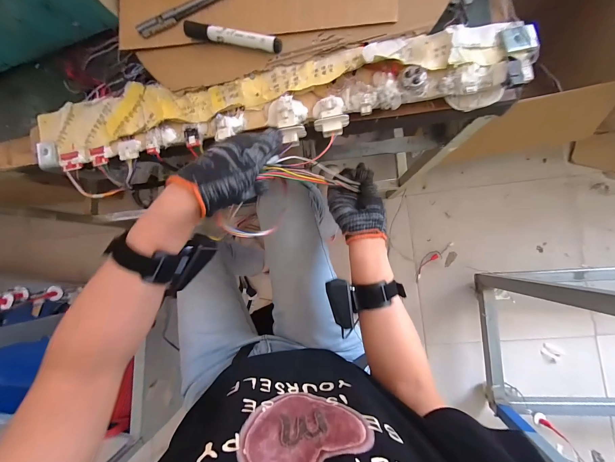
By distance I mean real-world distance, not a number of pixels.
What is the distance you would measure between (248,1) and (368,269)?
40.6cm

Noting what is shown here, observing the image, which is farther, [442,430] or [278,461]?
[442,430]

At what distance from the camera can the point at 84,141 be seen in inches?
15.28

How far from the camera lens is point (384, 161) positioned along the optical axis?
0.99 metres

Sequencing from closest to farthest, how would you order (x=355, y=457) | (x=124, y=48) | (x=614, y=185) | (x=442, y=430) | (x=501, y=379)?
(x=355, y=457)
(x=442, y=430)
(x=124, y=48)
(x=501, y=379)
(x=614, y=185)

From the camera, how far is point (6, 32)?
38.0 centimetres

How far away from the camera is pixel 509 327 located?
3.345 ft

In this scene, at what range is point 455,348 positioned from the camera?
102.6 centimetres

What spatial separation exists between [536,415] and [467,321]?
0.31 m

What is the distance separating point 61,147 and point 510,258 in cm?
137.8

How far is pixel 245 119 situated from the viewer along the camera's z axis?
0.35 metres

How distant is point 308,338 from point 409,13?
521 mm

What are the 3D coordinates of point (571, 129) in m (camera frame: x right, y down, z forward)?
(0.961, -0.370, 0.951)

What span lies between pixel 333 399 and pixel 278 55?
425 mm

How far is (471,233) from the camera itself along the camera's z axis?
1.05 metres

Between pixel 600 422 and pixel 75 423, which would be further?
pixel 600 422

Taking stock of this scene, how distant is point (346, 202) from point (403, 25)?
23.7 cm

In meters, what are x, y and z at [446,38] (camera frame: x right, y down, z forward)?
(0.169, -0.233, 0.317)

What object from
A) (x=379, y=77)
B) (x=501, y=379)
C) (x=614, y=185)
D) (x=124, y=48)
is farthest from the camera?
(x=614, y=185)

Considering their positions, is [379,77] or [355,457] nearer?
[355,457]

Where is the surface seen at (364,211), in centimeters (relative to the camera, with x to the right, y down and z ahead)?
(8.7, -3.0, 39.6)

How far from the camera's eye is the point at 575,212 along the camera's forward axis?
100.7 cm

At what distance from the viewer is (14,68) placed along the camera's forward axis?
1.377ft
